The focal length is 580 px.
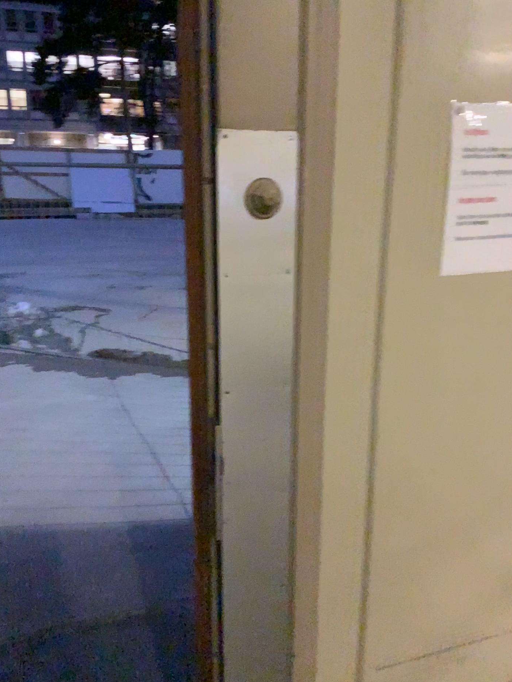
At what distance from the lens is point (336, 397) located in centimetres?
106

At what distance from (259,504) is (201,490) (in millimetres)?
110

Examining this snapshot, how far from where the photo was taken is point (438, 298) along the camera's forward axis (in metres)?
1.08

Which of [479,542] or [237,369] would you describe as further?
[479,542]

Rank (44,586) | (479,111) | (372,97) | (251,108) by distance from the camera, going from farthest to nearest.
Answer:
(44,586)
(479,111)
(372,97)
(251,108)

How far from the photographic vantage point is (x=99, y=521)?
8.89 feet

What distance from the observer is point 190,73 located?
878 millimetres

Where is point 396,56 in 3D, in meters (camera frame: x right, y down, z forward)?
(0.23, -0.46, 0.93)

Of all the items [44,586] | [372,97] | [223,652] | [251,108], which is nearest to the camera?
[251,108]

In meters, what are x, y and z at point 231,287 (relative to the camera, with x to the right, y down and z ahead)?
(-0.04, -0.09, 0.93)

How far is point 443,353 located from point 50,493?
2.45m

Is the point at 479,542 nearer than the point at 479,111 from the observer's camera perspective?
No

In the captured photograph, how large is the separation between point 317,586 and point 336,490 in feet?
0.65

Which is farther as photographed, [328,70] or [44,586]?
[44,586]

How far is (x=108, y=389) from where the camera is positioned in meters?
4.59

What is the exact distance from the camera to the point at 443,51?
0.95 metres

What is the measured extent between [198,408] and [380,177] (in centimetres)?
50

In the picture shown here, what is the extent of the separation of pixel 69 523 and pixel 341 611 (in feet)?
6.08

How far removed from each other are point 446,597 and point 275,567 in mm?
424

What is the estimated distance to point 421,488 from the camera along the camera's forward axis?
117 centimetres

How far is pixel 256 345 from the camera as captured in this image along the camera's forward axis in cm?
97

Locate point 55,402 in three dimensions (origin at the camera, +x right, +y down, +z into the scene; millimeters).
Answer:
(-1475, 457, 4308)

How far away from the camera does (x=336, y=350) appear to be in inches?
40.6
